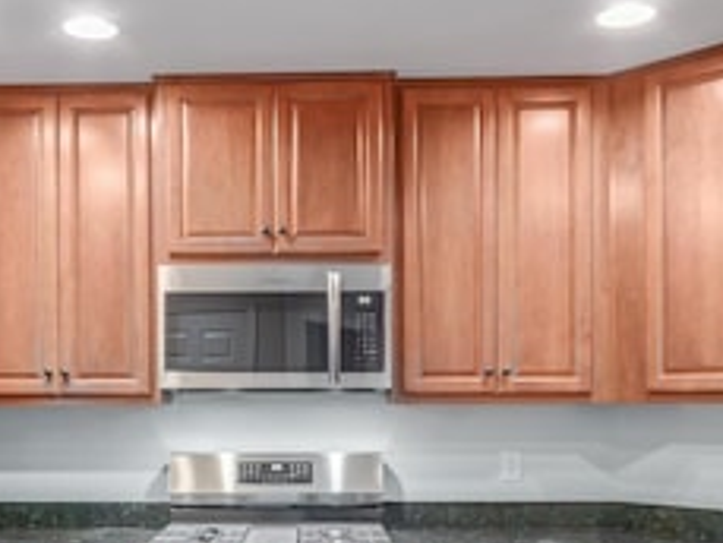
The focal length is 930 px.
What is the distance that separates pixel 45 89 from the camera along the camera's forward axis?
3.20 meters

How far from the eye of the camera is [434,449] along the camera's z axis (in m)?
3.44

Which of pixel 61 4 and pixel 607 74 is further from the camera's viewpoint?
pixel 607 74

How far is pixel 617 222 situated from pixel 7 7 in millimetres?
2009

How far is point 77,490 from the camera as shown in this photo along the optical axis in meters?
3.34

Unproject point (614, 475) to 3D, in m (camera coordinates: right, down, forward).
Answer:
(0.92, 0.76, 3.45)

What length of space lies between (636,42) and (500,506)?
5.29ft

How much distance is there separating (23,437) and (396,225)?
1.59 m

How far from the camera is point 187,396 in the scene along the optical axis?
323 cm

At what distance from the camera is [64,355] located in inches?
122

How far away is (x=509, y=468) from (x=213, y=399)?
1131mm

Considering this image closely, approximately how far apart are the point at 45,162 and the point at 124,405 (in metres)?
0.88

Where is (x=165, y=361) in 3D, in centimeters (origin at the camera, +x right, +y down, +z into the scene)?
(-66, 30, 304)

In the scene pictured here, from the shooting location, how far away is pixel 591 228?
3.25 m

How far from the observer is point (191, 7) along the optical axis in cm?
267

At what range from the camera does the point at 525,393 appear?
318 centimetres

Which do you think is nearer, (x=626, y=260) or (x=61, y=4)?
(x=61, y=4)

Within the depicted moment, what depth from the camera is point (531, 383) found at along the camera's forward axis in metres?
3.18

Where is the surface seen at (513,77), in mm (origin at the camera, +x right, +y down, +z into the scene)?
(493, -630, 3329)

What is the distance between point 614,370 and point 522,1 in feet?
4.00
